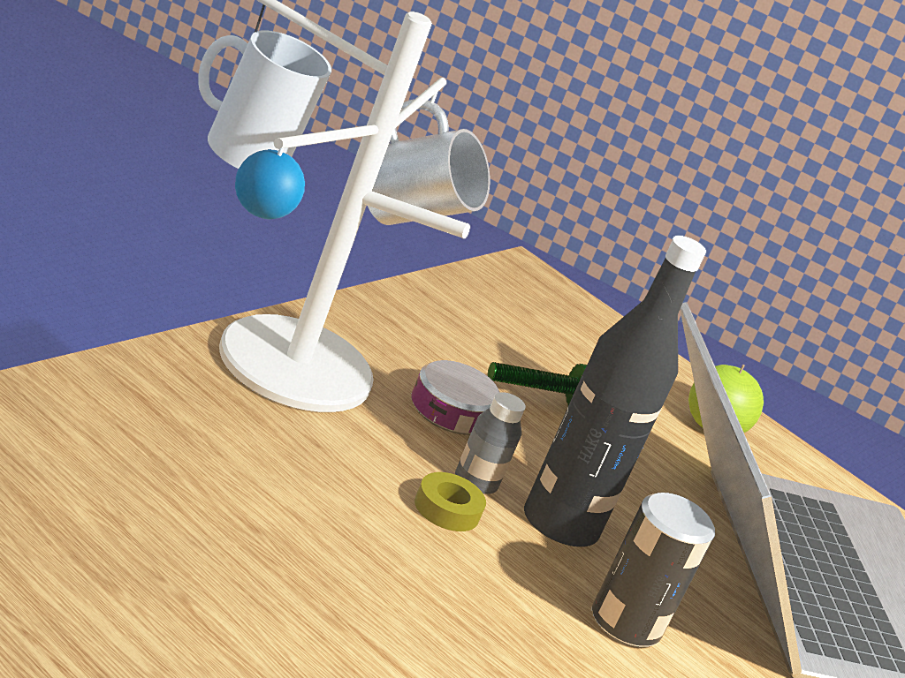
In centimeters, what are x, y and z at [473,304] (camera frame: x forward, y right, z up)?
(194.4, 2.3, 3.9)

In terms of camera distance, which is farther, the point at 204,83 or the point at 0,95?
the point at 0,95

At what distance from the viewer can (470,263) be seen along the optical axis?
2031mm

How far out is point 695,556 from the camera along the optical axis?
56.92 inches

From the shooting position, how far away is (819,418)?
4.233 meters

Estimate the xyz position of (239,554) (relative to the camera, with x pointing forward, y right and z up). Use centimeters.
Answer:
(141.2, -17.3, -17.5)

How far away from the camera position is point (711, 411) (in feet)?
5.396

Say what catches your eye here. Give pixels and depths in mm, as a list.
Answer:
- can [452,395]: 1681 mm
- bolt [537,378]: 1783 mm

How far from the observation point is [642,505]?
1.458 meters

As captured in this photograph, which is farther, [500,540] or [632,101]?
[632,101]

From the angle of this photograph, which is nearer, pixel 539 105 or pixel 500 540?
pixel 500 540

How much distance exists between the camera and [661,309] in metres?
1.498

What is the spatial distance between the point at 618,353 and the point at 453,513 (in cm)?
20.2

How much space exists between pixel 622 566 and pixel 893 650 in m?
0.308

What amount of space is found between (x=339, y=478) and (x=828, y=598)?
0.477 meters

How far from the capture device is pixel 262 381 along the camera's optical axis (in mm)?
1624

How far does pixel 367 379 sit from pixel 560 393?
0.796 ft

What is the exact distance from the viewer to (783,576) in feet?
4.808
